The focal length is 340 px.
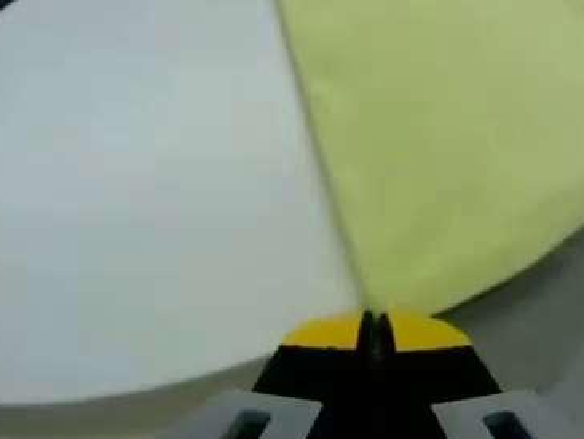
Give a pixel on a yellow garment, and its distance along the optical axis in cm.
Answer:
(455, 66), 14.1 cm

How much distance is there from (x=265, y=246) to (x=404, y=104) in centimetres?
8.4

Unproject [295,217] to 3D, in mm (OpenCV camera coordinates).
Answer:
(1, -1, 125)

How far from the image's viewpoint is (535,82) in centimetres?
14.9

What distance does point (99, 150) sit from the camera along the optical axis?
0.383ft

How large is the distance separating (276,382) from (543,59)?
22.7 centimetres

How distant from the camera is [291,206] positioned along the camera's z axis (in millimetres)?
125

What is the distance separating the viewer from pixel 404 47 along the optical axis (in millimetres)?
138

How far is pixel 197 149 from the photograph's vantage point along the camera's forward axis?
0.401 ft

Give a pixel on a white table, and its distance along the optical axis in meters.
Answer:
[90,193], 0.115 meters

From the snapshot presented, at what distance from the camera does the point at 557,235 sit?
141 millimetres

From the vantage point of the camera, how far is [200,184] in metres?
0.121

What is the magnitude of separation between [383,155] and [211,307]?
0.089m

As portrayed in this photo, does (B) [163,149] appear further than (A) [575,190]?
No

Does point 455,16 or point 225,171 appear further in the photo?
point 455,16

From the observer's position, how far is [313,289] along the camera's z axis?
123 millimetres

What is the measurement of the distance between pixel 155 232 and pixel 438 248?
0.363 feet

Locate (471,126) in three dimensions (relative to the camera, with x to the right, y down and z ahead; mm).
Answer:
(83, -43, 138)
